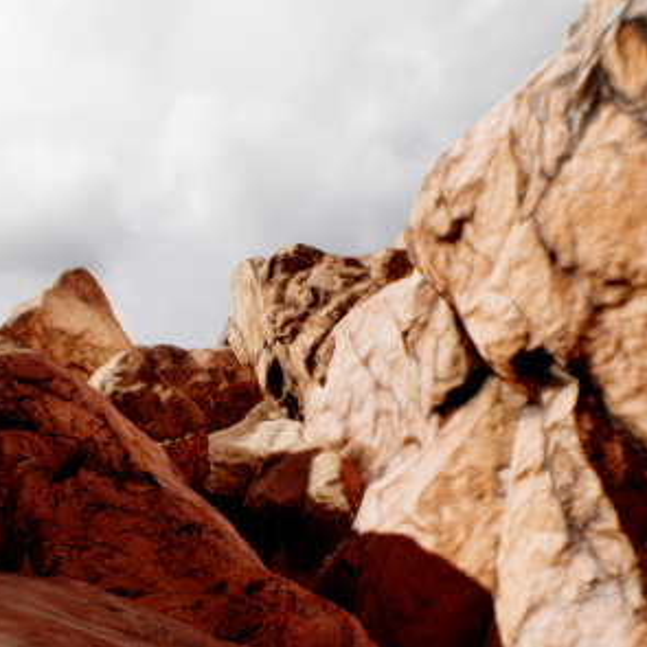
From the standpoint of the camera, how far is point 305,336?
160 feet

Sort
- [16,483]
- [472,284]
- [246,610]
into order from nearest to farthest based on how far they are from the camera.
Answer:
1. [246,610]
2. [16,483]
3. [472,284]

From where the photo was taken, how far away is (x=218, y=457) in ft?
159

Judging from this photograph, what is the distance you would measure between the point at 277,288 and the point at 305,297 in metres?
8.15

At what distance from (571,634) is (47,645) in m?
14.2

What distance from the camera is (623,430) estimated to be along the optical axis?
1754 centimetres

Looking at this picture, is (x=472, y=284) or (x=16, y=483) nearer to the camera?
(x=16, y=483)

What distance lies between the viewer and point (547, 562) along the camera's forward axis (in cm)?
1656

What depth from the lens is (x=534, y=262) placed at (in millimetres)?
19246

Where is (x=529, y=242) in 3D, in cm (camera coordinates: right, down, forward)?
(495, -184, 1946)

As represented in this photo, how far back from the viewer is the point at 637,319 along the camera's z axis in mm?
17520

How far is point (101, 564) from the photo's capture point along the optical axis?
1390cm

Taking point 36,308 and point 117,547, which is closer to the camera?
point 117,547

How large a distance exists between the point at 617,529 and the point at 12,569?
1298 centimetres

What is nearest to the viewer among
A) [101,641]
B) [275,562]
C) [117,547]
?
[101,641]

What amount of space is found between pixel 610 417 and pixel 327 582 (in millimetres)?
10859

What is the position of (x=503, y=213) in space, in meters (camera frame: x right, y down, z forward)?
(4.71, -2.81, 21.36)

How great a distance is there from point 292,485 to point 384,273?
50.9 ft

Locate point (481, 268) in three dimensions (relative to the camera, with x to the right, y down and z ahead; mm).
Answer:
(4369, -1397, 22160)

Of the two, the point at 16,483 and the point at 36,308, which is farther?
the point at 36,308

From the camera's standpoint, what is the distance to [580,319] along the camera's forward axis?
18.4 m

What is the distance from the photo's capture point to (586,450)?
57.3 feet

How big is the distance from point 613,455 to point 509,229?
22.5 feet
